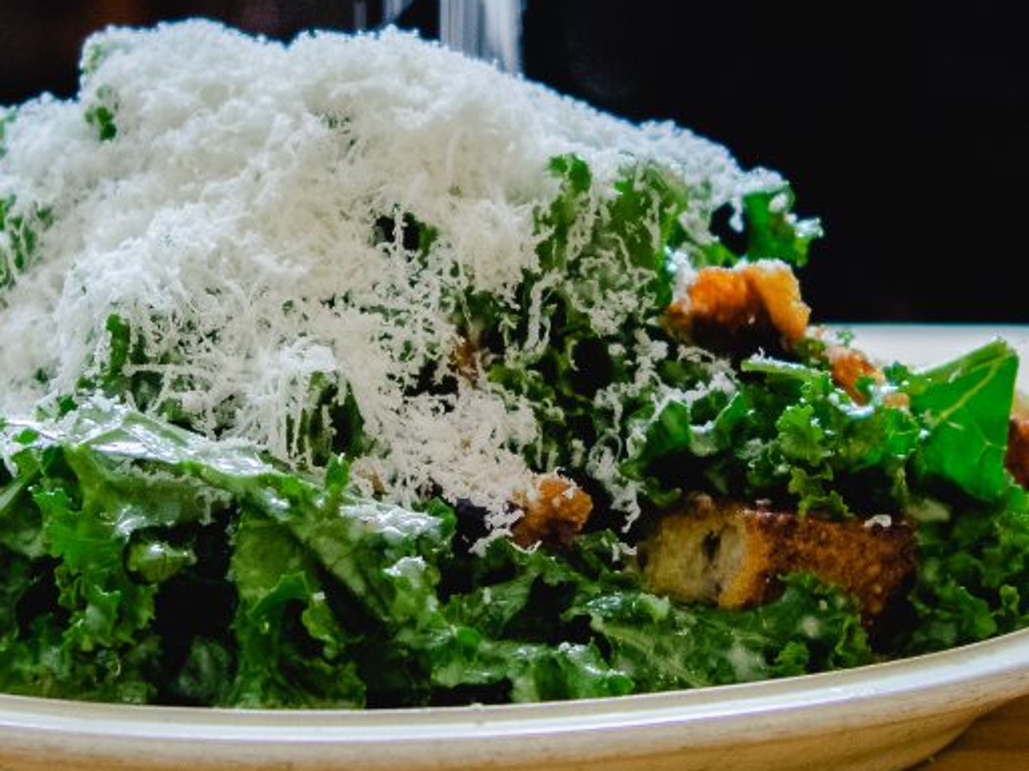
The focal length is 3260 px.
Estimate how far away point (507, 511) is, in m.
0.542
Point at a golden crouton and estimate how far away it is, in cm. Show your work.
Location: (771, 553)
Endpoints: (641, 551), (913, 559)
Span in pixels = sqrt((913 - 641)^2 + (559 - 551)^2) = 272 px
Physical span: about 4.5 cm
Distance = focal length * physical span / span in pixels = 3260 * 4.5 / 272 = 53.9 cm
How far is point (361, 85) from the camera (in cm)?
58.7
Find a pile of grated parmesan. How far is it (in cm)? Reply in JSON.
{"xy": [289, 237], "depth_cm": 57.1}
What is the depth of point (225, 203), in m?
0.579
